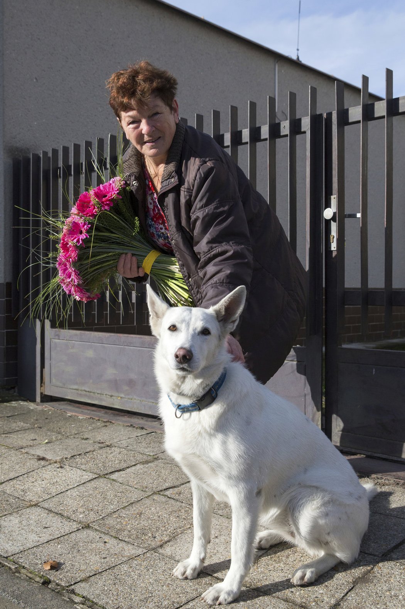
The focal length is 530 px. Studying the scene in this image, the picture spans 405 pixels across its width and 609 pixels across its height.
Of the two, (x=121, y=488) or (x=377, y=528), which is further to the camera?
(x=121, y=488)

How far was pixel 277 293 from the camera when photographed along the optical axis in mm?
3129

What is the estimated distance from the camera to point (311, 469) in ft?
8.07

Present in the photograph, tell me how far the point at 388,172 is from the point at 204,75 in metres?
5.39

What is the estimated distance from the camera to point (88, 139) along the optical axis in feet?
22.9

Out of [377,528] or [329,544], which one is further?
[377,528]

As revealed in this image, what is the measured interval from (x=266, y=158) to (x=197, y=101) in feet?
5.15

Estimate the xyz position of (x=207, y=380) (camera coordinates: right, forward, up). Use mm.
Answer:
(21, 2357, -333)

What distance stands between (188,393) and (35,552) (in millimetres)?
1169

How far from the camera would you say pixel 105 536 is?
9.25 ft

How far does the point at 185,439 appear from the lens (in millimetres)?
2336

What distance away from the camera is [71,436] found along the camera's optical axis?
4672 millimetres

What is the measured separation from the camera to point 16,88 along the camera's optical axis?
620 cm

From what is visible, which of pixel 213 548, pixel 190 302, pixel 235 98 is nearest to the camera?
pixel 213 548

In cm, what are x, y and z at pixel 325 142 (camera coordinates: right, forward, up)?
(94, 407, 124)

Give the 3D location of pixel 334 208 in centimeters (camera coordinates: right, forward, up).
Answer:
(99, 399, 71)

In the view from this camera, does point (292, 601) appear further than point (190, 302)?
No

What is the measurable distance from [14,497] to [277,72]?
28.5 ft

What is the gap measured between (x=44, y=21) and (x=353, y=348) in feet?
17.8

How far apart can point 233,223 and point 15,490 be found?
224 centimetres

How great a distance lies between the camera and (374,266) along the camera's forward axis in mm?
10352

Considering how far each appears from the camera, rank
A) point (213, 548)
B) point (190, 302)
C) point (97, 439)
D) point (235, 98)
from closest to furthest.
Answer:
point (213, 548)
point (190, 302)
point (97, 439)
point (235, 98)

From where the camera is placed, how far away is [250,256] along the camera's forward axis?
9.16 ft
